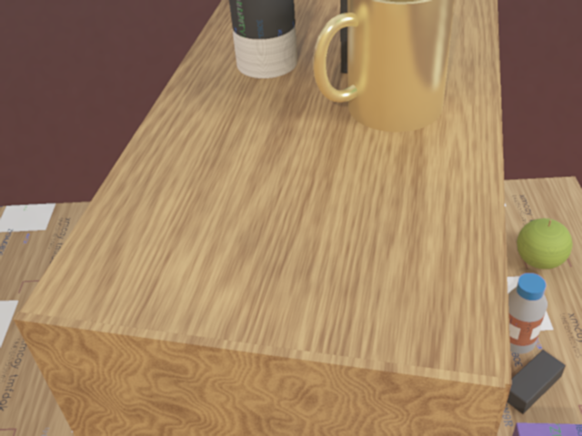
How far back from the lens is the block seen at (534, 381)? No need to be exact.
74 centimeters

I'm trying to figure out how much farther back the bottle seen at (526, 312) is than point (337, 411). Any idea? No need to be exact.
33 centimeters

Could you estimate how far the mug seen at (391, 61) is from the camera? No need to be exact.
52 centimeters

